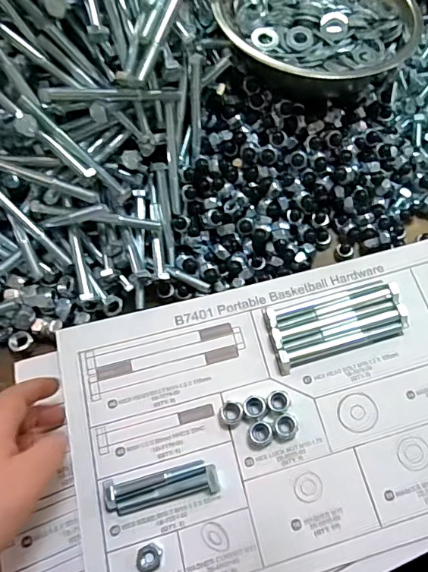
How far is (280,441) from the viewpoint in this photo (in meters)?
0.349

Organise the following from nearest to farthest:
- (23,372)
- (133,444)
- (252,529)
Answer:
1. (252,529)
2. (133,444)
3. (23,372)

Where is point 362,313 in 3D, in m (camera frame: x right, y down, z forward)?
(0.127, 0.023, 0.386)

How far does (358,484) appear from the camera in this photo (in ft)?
1.085

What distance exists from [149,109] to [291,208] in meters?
0.150

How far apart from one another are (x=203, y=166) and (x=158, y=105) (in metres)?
0.063

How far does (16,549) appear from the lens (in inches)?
13.20

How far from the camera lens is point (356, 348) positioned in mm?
375

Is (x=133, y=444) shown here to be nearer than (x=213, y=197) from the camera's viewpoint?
Yes

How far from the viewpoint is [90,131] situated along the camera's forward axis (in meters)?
0.437

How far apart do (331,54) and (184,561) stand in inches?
16.13

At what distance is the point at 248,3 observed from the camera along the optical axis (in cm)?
43.3

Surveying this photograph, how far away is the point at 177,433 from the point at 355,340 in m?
0.160

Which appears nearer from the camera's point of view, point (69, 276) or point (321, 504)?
point (321, 504)

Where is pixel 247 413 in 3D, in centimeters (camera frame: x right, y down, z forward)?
(2.6, 9.8, 35.5)

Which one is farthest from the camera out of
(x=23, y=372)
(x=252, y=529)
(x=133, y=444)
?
(x=23, y=372)

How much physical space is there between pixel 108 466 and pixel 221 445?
83 mm

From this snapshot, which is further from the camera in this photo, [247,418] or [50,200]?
[50,200]

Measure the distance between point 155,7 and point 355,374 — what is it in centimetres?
33.1

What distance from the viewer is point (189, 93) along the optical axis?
1.367 feet

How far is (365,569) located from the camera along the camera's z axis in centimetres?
31.0

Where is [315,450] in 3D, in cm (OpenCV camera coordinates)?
(7.7, 12.5, 34.5)

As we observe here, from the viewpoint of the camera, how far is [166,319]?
0.402 m
